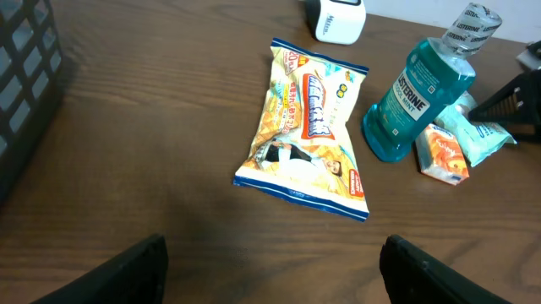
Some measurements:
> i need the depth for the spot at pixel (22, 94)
7.9in.
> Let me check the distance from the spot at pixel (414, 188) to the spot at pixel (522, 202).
6.5in.
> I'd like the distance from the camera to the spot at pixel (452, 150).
13.5in.
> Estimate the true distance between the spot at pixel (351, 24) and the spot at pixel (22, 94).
18.0in.
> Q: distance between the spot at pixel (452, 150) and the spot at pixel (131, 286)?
14.9in.
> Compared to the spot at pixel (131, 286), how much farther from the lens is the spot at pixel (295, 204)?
7.7in.
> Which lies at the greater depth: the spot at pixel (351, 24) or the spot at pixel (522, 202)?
The spot at pixel (351, 24).
